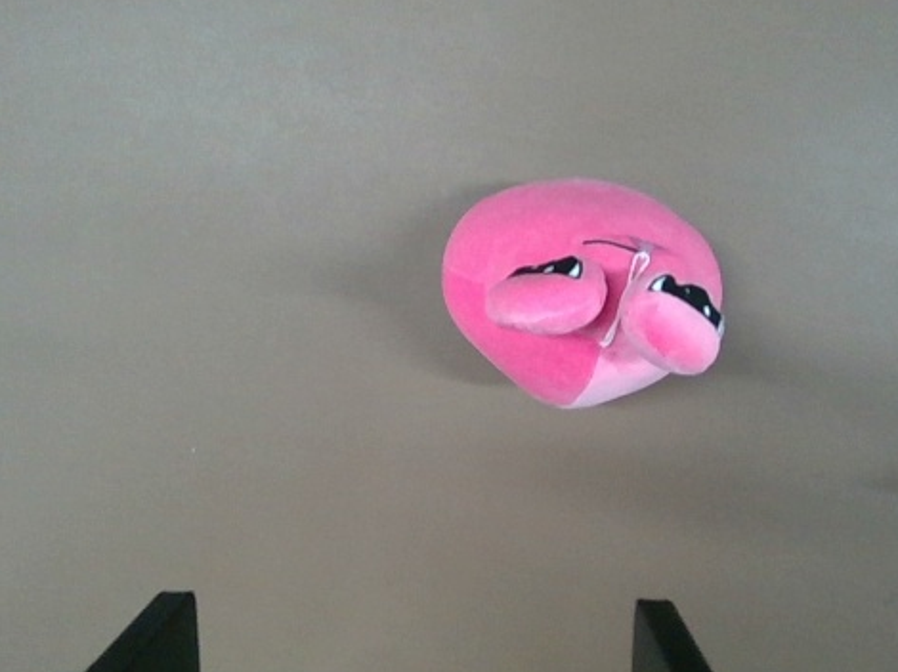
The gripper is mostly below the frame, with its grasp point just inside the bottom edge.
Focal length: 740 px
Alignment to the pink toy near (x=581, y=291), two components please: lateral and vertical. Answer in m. 0.068 m right, then 0.081 m up
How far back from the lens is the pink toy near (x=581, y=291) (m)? 0.361 m
